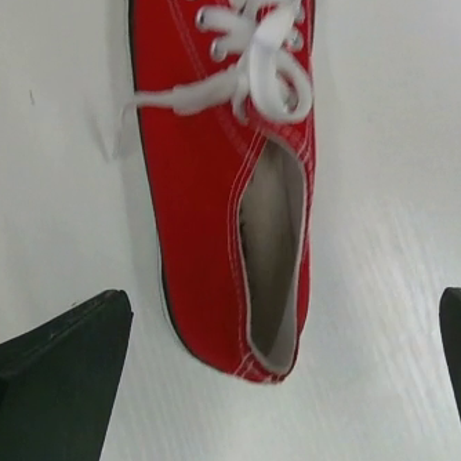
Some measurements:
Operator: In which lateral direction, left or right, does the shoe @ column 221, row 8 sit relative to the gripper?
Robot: In the photo, the shoe @ column 221, row 8 is found to the left of the gripper.
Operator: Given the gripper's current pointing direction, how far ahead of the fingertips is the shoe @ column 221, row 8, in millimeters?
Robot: Along the gripper's pointing direction, the shoe @ column 221, row 8 lies ahead of the fingertips by 135 mm.
